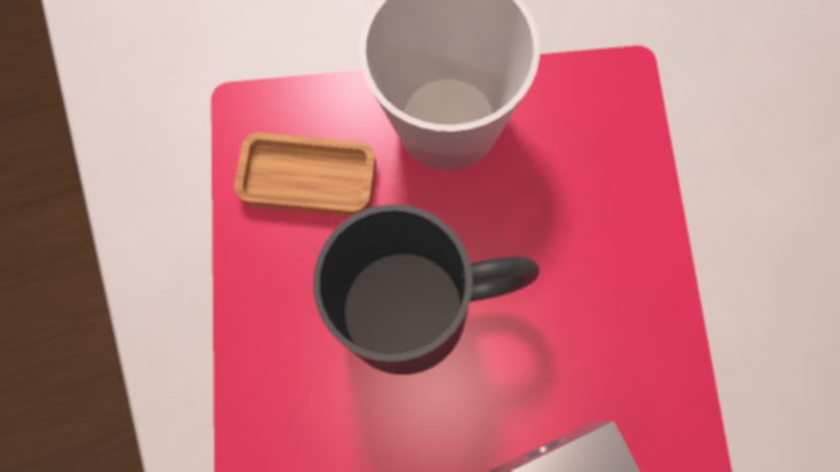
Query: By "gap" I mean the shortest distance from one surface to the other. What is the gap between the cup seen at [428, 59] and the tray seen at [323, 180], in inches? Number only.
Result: 0.7
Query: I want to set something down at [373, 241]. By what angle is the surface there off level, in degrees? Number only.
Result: 90
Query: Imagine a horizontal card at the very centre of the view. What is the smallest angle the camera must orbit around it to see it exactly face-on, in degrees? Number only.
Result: 15
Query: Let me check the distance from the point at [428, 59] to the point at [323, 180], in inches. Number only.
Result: 3.7
